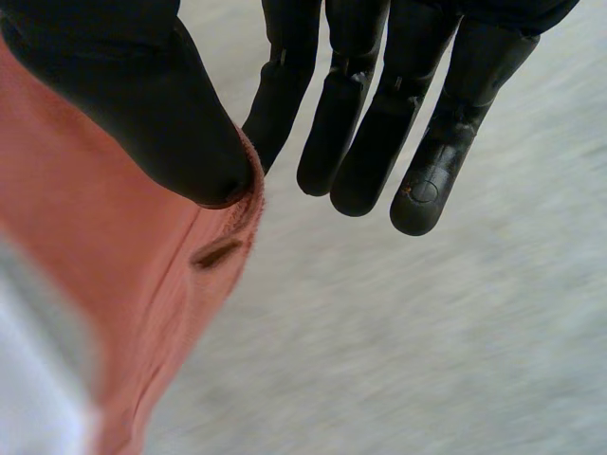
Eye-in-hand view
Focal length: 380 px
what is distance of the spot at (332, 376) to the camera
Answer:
Around 54.5 centimetres.
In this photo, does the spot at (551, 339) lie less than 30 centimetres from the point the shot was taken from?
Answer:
Nope.
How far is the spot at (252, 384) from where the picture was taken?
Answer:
Around 54.6 centimetres.
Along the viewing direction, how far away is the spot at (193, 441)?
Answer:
Around 53.9 centimetres.
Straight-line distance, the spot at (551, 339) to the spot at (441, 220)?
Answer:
Around 23.7 centimetres.
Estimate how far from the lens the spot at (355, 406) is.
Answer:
Around 54.1 centimetres.
